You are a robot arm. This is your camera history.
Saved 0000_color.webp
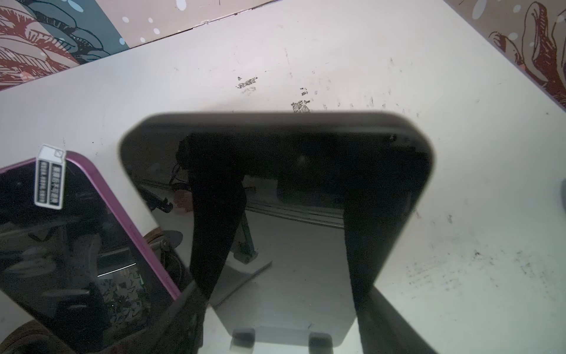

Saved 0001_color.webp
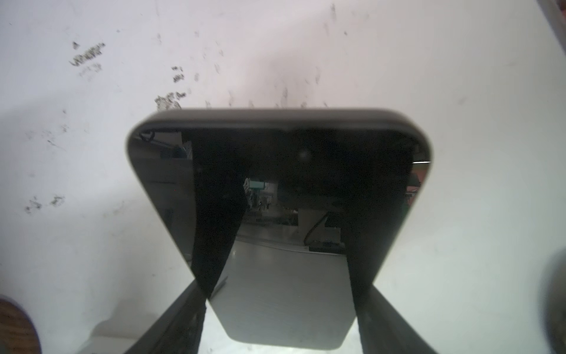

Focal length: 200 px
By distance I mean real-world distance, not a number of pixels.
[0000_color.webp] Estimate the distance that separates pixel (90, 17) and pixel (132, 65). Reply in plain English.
My estimate is 9.5 cm.
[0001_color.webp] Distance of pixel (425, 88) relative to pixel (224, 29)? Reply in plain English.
Roughly 15.8 cm in a straight line.
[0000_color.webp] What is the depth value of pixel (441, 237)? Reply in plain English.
It's roughly 19.2 cm from the lens.
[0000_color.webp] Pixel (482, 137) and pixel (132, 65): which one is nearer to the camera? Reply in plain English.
It looks like pixel (482, 137) is nearer.
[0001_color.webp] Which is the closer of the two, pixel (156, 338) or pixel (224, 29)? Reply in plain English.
Pixel (156, 338) is the nearer one.
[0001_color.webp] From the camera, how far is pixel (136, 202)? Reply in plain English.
Its depth is about 14.9 cm.
